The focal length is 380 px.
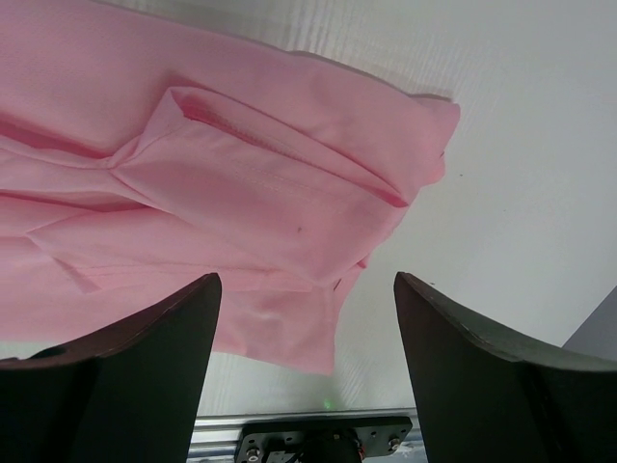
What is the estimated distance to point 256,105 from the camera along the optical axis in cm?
20.4

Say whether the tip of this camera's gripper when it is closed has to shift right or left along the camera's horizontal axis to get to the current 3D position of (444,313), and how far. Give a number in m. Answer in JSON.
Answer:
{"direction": "right", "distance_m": 0.037}

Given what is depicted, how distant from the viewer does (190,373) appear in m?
0.113

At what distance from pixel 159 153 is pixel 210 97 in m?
0.040

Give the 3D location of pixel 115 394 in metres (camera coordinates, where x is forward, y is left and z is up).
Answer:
(0.071, 0.037, -0.030)

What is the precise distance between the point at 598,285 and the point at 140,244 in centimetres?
42.4

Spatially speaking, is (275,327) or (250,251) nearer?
(250,251)

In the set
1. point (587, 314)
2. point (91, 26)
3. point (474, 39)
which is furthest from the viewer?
point (587, 314)

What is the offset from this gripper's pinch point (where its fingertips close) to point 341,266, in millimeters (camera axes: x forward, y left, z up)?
(80, -21, -1)

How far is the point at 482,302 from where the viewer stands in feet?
1.157

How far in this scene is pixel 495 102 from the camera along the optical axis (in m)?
0.238

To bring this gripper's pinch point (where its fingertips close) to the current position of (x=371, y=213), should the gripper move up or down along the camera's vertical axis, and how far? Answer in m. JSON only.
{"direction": "up", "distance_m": 0.031}

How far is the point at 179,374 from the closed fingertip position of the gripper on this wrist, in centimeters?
6.0

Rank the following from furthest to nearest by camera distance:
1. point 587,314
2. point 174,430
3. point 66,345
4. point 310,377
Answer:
point 587,314 > point 310,377 > point 174,430 > point 66,345

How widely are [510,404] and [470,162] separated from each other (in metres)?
0.225

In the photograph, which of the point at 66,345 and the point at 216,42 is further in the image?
the point at 216,42

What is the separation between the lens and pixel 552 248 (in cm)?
33.0

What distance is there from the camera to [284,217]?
231 mm

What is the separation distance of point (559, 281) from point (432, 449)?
0.326 meters

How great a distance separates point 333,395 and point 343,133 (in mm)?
280

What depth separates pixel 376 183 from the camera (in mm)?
224

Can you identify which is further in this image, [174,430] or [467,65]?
[467,65]

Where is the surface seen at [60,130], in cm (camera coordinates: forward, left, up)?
(18.8, 12.6, 5.4)

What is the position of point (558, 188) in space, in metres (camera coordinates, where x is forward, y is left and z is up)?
(0.291, -0.195, 0.038)

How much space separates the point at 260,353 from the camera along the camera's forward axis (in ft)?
0.962

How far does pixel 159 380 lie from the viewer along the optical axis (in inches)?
3.59

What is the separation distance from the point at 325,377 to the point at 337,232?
0.647 feet
